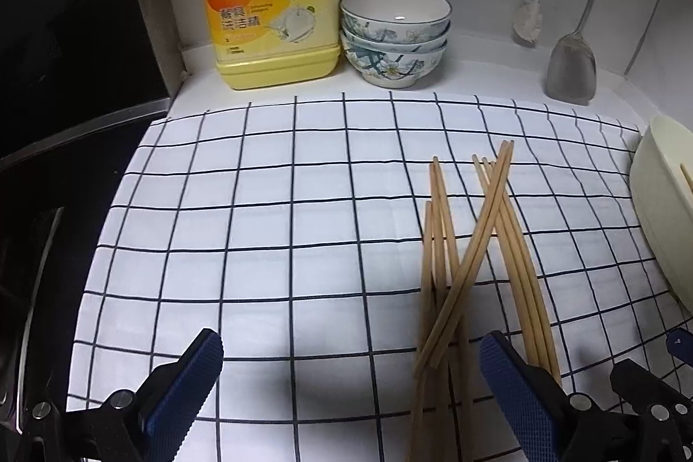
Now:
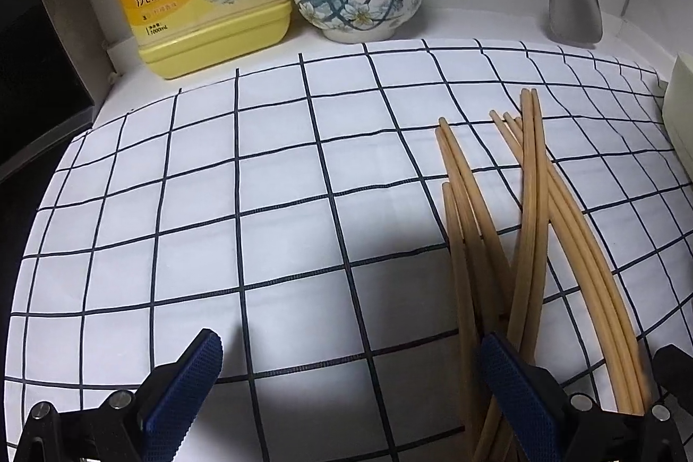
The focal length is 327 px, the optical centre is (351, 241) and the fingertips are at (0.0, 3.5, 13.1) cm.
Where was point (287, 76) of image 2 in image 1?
[332, 110]
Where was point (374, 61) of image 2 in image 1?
[395, 107]
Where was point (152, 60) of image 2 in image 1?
[226, 73]
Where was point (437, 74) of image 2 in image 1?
[440, 122]
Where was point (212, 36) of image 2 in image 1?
[277, 64]
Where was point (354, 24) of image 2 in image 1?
[386, 75]
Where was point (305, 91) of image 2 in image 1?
[344, 124]
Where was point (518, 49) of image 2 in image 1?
[508, 106]
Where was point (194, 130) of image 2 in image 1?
[261, 138]
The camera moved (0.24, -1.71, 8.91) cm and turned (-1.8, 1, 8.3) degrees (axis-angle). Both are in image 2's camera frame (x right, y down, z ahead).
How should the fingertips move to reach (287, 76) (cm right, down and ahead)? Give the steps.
Same point in image 1: (332, 110)
Lens distortion: too large to triangulate
Depth by eye ≈ 20.1 cm
Right of the camera ≈ -4.4 cm
Down from the camera ≈ -11.3 cm
Offset = (right, down, depth) - fingertips = (-4.4, -11.3, 20.1) - (0.0, 3.5, 13.1) = (-4.4, -14.8, 7.0) cm
Between the fingers? no
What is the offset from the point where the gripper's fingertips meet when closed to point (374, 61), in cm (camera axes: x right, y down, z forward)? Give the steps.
Same point in image 1: (395, 107)
Lens distortion: too large to triangulate
Depth by eye ≈ 20.6 cm
Right of the camera ≈ 1.6 cm
Down from the camera ≈ -12.8 cm
Offset = (right, down, depth) - fingertips = (1.6, -12.8, 20.6) - (0.0, 3.5, 13.1) = (1.6, -16.3, 7.5) cm
Between the fingers? no
